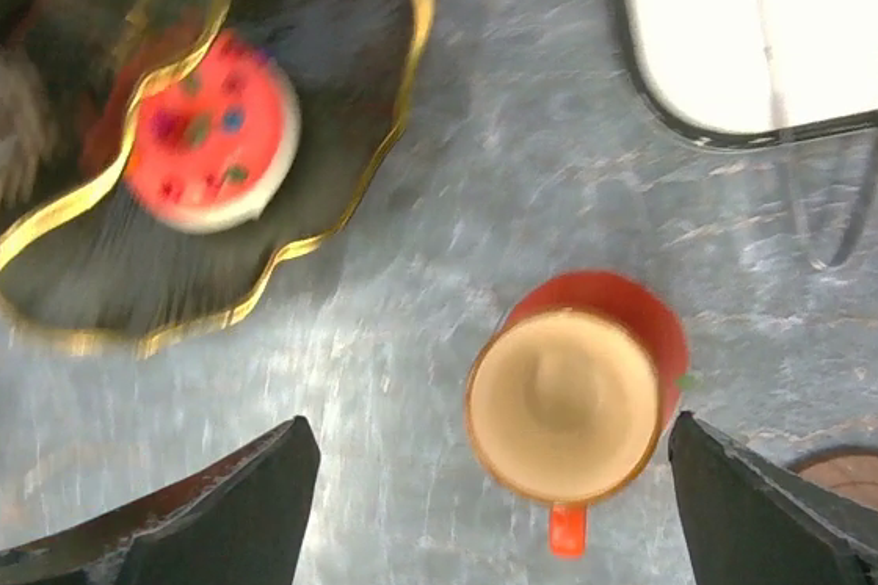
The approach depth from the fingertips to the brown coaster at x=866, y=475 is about 47 mm.
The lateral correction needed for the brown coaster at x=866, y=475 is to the right.
